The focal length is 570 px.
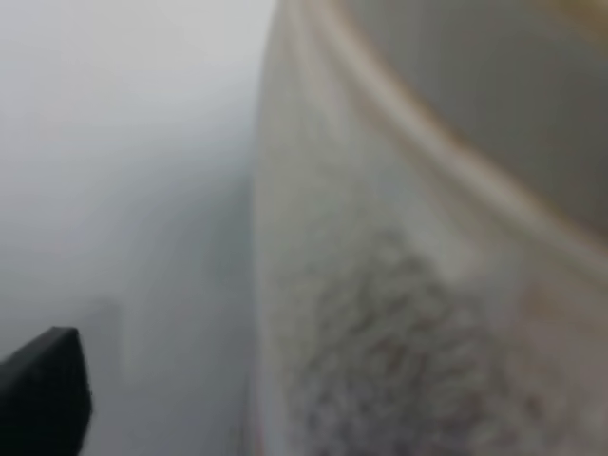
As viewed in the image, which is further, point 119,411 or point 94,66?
point 94,66

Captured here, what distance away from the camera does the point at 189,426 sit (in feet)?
0.424

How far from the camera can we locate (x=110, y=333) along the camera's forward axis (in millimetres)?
139

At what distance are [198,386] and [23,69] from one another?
11.6cm

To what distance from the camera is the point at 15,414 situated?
91mm

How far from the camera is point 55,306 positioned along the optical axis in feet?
0.462

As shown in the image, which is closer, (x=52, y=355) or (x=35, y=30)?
(x=52, y=355)

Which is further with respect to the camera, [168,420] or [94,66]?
[94,66]

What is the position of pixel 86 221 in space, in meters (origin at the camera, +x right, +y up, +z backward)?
(-0.057, 0.003, -0.154)

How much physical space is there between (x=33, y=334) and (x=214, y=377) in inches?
1.73

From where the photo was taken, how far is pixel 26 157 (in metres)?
0.163

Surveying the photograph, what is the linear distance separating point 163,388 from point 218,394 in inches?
0.49

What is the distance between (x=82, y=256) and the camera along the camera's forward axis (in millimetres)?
148

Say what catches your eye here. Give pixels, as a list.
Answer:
- bottle wall (428, 284)

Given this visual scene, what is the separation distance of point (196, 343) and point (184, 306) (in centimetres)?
1.0

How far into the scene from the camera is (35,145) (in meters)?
0.165

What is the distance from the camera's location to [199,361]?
5.41 inches

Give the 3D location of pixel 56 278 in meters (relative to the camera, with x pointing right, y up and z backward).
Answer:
(-0.061, -0.012, -0.144)
